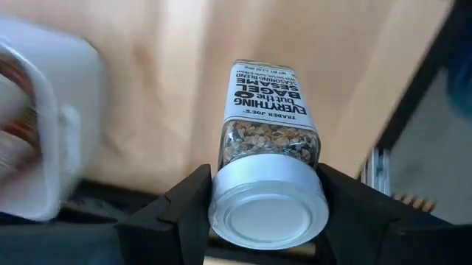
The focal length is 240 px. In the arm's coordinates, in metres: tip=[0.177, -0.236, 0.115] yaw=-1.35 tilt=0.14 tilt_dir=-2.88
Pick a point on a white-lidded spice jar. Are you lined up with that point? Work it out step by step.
White-lidded spice jar: at (267, 126)
Where the gripper would land: (260, 176)
Error right in the image: about 0.002 m
Error up in the image: about 0.027 m
Image right, in the arm's axes = (cos(yaw), sin(yaw)) = (cos(-1.35), sin(-1.35)) = (0.219, -0.976)
Image up, in the arm's axes = (-sin(yaw), cos(yaw)) = (0.976, 0.219)
Move = error right * image right + error up * image up = 0.002 * (0.219, -0.976) + 0.027 * (0.976, 0.219) = (0.027, 0.004) m
New position = tip + move = (0.177, -0.236) + (0.027, 0.004) = (0.204, -0.232) m
Distance to move = sqrt(0.027^2 + 0.004^2) = 0.027 m
Lined up (within 0.02 m)? 0.027 >= 0.02, so no
